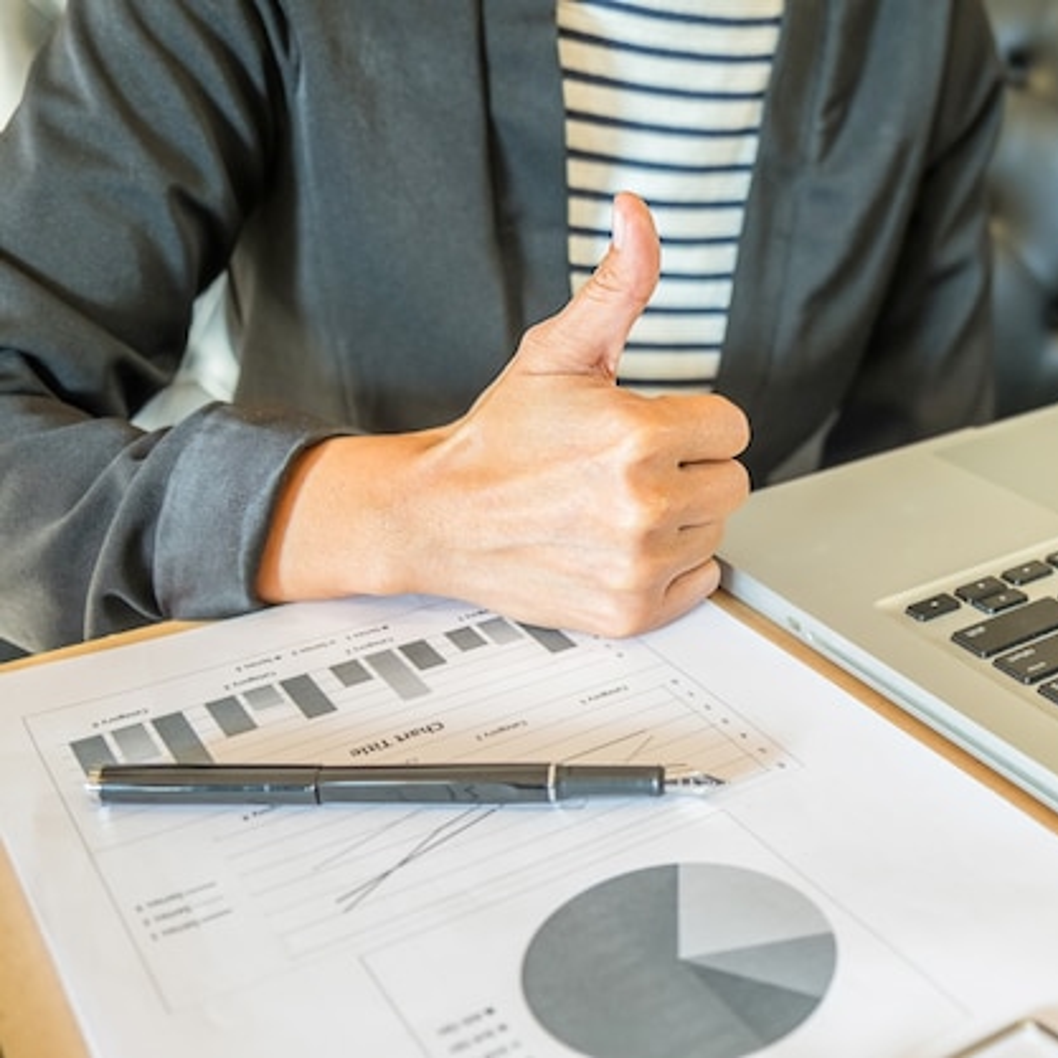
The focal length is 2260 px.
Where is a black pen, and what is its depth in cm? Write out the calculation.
Position in the image: (391, 780)
Opposite edges: (87, 785), (716, 780)
Size in pixels = √((716 - 87)² + (785 - 780)²) = 629 px
Actual size ≈ 13.6 cm
Depth = focal length · actual size / size in pixels = 2260 · 13.6 / 629 = 48.9 cm
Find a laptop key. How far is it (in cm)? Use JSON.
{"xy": [1016, 627], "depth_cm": 56.2}
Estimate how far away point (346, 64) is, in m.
0.715
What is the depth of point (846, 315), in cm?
85.9
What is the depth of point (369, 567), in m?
0.572
